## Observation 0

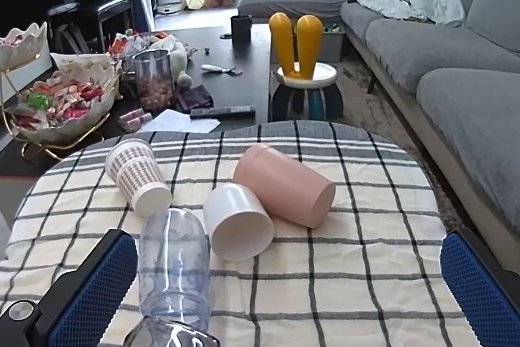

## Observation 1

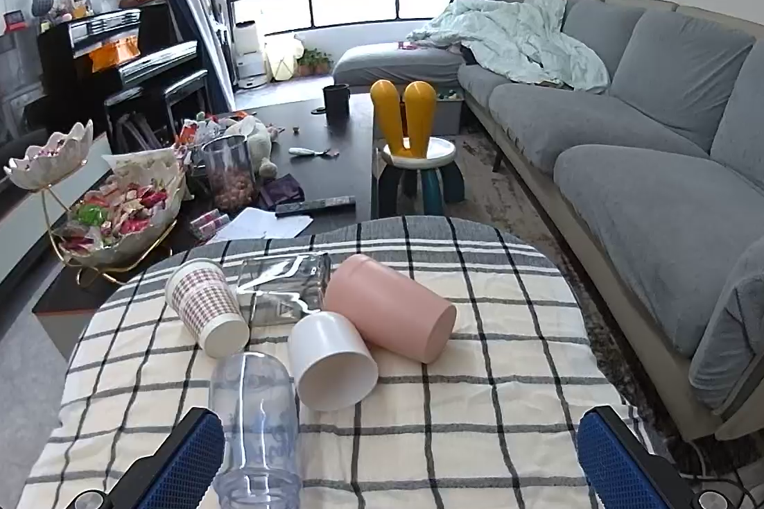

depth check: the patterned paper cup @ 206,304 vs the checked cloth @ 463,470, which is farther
patterned paper cup
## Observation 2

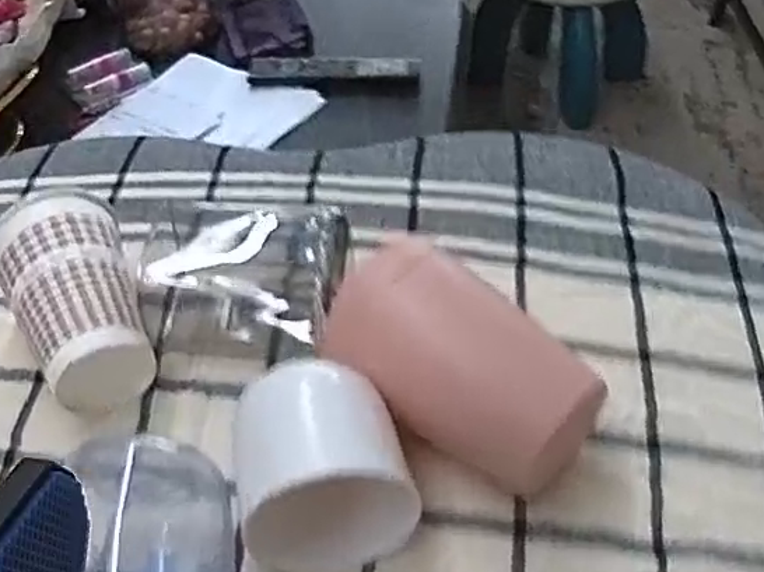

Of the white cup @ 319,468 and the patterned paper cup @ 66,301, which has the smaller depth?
white cup
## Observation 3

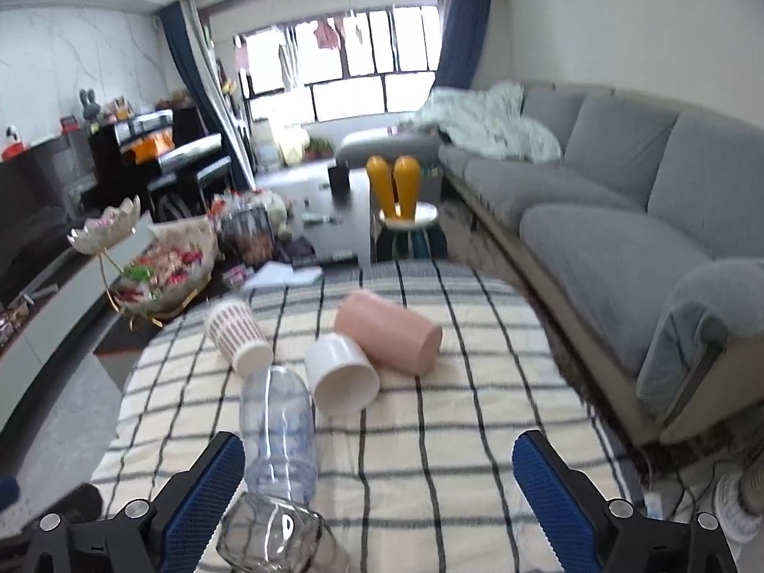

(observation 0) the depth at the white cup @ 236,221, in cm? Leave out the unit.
35.7
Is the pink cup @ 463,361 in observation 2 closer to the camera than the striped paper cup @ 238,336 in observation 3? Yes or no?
yes
